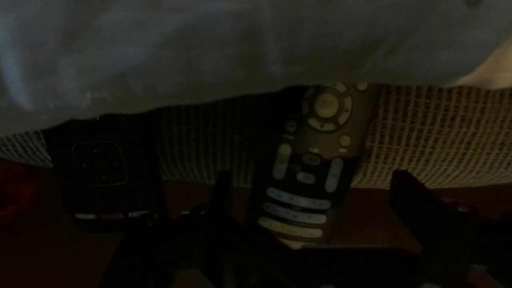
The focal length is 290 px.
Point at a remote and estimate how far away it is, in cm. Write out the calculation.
Pixel: (308, 164)
Edge pixels: (269, 145), (355, 172)
Size in pixels = sqrt((355 - 269)**2 + (172 - 145)**2) = 90 px
Physical size ~ 4.7 cm
Depth = focal length * physical size / size in pixels = 290 * 4.7 / 90 = 15.1 cm
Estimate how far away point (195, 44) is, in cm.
7.3
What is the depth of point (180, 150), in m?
0.175
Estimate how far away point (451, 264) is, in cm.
7.8
